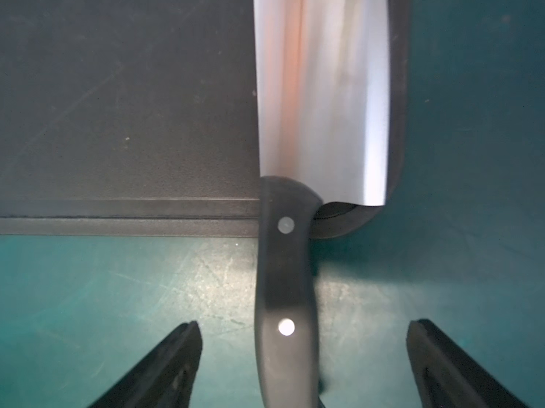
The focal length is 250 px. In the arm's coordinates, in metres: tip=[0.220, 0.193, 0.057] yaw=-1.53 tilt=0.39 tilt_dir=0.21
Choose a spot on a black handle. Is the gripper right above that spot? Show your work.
Black handle: pixel (285, 299)
Where the gripper would land: (311, 319)
Error right in the image ≈ -0.012 m
Error up in the image ≈ 0.009 m
Image right, in the arm's axes = (cos(yaw), sin(yaw)) = (cos(-1.53), sin(-1.53)) = (0.041, -0.999)
Image up, in the arm's axes = (-sin(yaw), cos(yaw)) = (0.999, 0.041)
Move = error right × image right + error up × image up = -0.012 × (0.041, -0.999) + 0.009 × (0.999, 0.041) = (0.008, 0.012) m
Goal = tip + move = (0.220, 0.193) + (0.008, 0.012) = (0.228, 0.205) m
Length of the move = √(0.008² + 0.012²) = 0.014 m
Lined up (within 0.02 m)? 0.014 < 0.02, so yes
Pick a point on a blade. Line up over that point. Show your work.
Blade: pixel (322, 34)
Where the gripper would land: (311, 319)
Error right in the image ≈ 0.004 m
Error up in the image ≈ 0.130 m
Image right, in the arm's axes = (cos(yaw), sin(yaw)) = (cos(-1.53), sin(-1.53)) = (0.041, -0.999)
Image up, in the arm's axes = (-sin(yaw), cos(yaw)) = (0.999, 0.041)
Move = error right × image right + error up × image up = 0.004 × (0.041, -0.999) + 0.130 × (0.999, 0.041) = (0.130, 0.001) m
Goal = tip + move = (0.220, 0.193) + (0.130, 0.001) = (0.350, 0.194) m
Length of the move = √(0.130² + 0.001²) = 0.130 m
Lined up before moving (within 0.02 m)? 0.130 ≥ 0.02, so no
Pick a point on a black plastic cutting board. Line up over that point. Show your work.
Black plastic cutting board: pixel (101, 102)
Where the gripper would land: (311, 319)
Error right in the image ≈ -0.117 m
Error up in the image ≈ 0.101 m
Image right, in the arm's axes = (cos(yaw), sin(yaw)) = (cos(-1.53), sin(-1.53)) = (0.041, -0.999)
Image up, in the arm's axes = (-sin(yaw), cos(yaw)) = (0.999, 0.041)
Move = error right × image right + error up × image up = -0.117 × (0.041, -0.999) + 0.101 × (0.999, 0.041) = (0.096, 0.121) m
Goal = tip + move = (0.220, 0.193) + (0.096, 0.121) = (0.316, 0.314) m
Length of the move = √(0.096² + 0.121²) = 0.154 m
Lined up before moving (within 0.02 m)? 0.154 ≥ 0.02, so no
